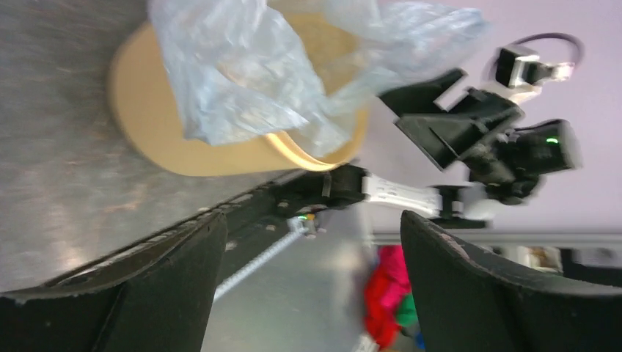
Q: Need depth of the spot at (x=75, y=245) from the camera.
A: 13.4 inches
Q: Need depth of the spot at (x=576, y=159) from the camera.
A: 13.8 inches
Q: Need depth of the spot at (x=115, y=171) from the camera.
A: 15.0 inches
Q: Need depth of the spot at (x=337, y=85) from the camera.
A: 15.2 inches
